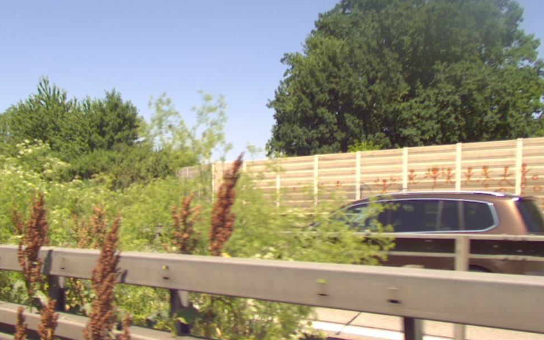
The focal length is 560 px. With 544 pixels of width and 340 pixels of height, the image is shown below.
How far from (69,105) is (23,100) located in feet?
14.1

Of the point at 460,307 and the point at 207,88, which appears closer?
the point at 460,307

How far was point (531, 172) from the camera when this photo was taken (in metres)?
21.1

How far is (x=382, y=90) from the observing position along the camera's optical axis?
37459 millimetres

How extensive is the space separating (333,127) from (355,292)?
1440 inches

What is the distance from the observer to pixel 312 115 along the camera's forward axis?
39.5m

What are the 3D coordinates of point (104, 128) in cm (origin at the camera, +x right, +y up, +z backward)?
(-1494, 359, -4880)

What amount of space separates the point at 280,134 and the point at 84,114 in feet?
58.6

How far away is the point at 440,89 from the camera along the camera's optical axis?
40.8m

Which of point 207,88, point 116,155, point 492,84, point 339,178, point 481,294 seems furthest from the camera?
point 116,155

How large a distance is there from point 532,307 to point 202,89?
274cm

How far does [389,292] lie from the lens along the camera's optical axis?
2.36 m

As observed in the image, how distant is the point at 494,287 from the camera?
2.15 m

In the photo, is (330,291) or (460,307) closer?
(460,307)

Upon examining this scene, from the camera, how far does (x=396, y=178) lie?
23.6 meters

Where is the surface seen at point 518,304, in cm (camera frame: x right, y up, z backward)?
(88, -47, -214)

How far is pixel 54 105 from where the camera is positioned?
51.2m

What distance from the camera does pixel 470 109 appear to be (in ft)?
145

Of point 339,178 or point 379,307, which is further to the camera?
point 339,178

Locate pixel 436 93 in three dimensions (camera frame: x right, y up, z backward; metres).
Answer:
(11.12, 5.07, -41.15)

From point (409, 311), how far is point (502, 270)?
37 cm

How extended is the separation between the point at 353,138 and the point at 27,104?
107 feet

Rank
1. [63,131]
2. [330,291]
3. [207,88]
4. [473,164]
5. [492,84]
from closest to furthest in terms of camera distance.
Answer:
1. [330,291]
2. [207,88]
3. [473,164]
4. [492,84]
5. [63,131]
